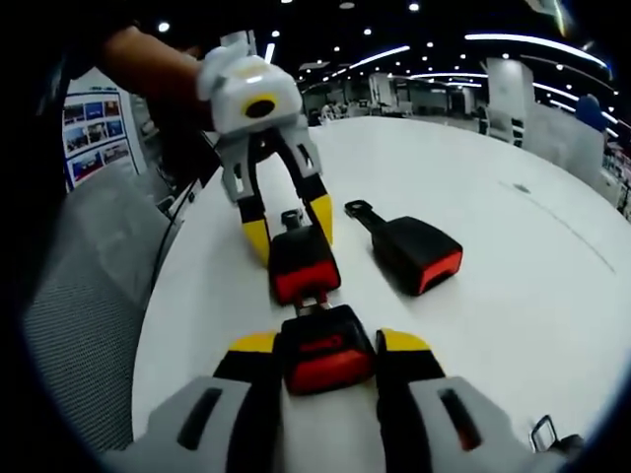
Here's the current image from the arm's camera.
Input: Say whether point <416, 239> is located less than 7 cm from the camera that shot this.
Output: no
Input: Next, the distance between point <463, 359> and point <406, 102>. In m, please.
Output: 6.331 m
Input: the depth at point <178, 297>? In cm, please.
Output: 17.3 cm
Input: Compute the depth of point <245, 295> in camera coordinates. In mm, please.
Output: 165 mm
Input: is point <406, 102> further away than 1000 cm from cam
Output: no
